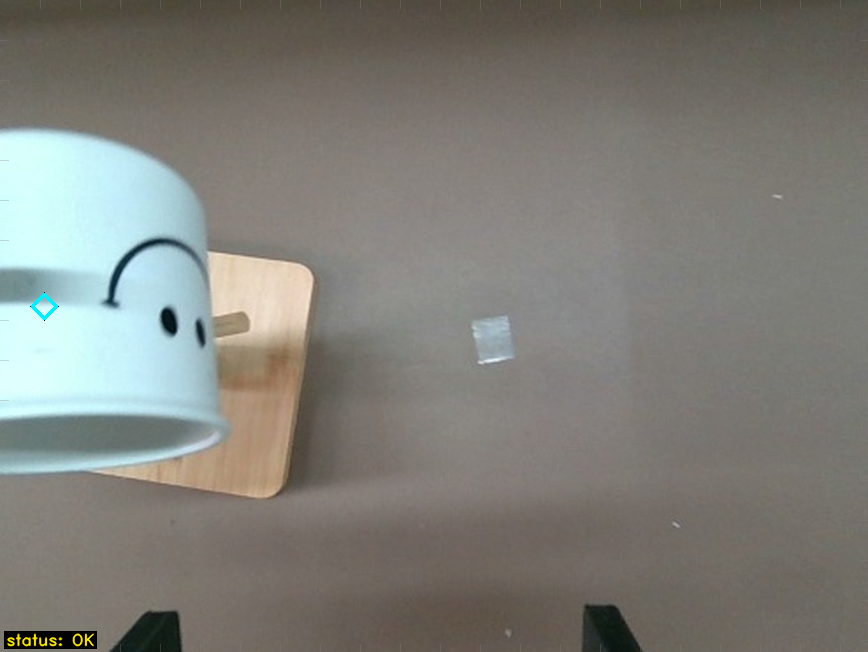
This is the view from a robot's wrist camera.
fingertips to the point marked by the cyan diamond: 8.4cm to the left, 7.6cm up, 0.9cm forward
